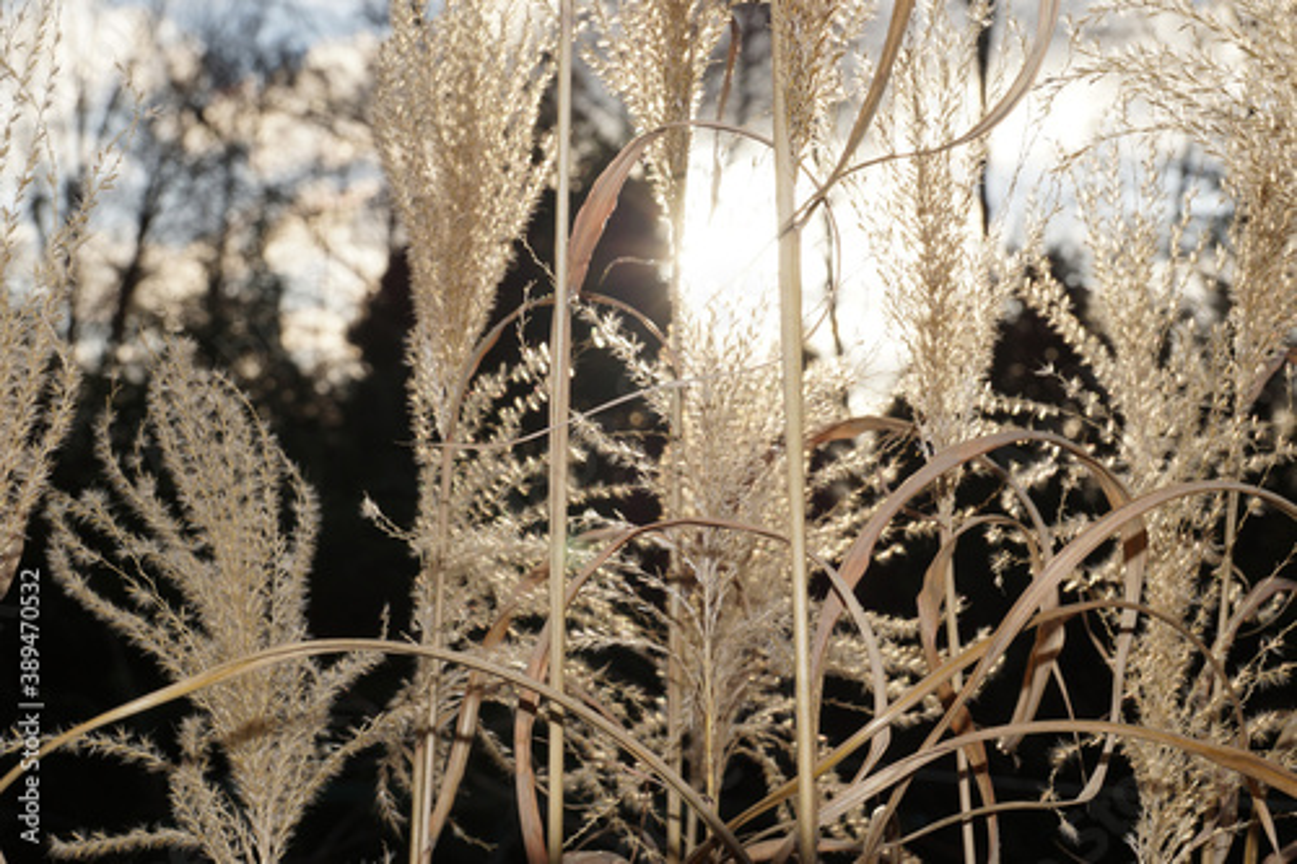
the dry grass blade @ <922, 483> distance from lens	73 centimetres
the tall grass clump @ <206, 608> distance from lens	99 centimetres
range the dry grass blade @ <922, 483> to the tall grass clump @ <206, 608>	47 centimetres
